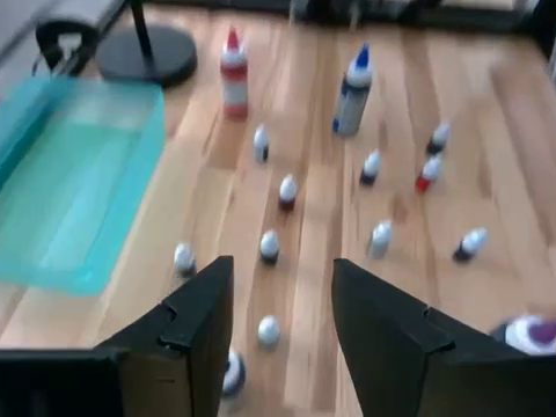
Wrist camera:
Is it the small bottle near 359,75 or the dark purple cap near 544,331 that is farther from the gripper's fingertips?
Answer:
small bottle
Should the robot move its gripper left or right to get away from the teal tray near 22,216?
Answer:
right
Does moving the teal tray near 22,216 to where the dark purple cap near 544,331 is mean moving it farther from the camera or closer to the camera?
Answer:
closer
